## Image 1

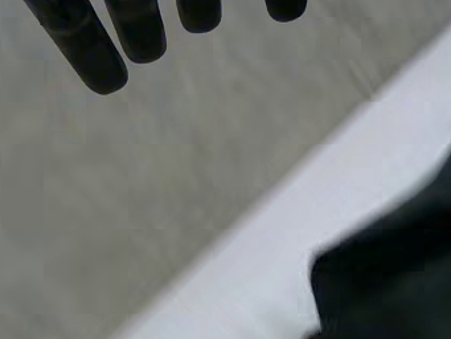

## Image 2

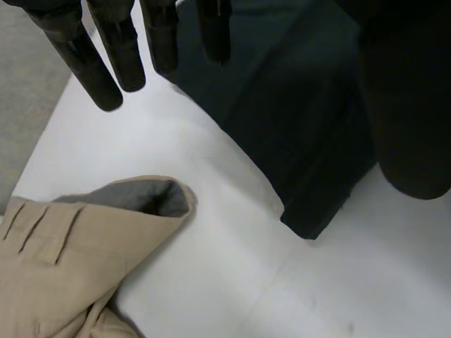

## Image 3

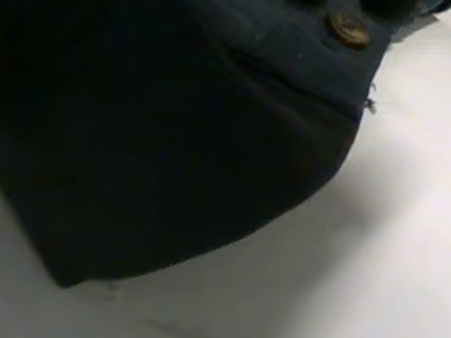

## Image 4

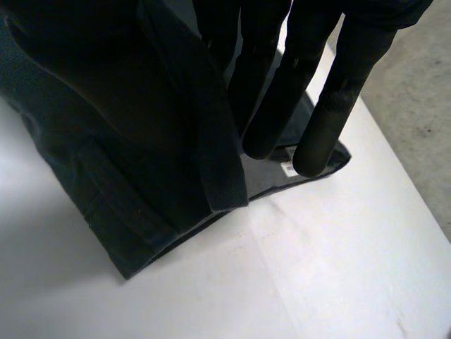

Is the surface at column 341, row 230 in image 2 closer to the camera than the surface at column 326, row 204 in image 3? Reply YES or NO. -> YES
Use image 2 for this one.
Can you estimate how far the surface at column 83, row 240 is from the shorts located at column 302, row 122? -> ~7.5 inches
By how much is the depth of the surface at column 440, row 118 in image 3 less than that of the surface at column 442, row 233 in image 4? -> 6.9 inches
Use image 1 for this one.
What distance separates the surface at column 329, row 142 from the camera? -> ~24.5 inches
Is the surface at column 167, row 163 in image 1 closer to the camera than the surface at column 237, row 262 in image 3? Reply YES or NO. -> NO
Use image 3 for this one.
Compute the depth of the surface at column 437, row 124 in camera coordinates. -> ~15.2 inches
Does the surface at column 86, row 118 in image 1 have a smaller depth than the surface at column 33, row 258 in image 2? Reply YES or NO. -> NO
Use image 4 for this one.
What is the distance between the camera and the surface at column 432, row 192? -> ~22.9 inches
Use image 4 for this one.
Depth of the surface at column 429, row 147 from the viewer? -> ~22.7 inches
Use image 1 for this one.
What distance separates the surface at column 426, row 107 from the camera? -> ~21.7 inches
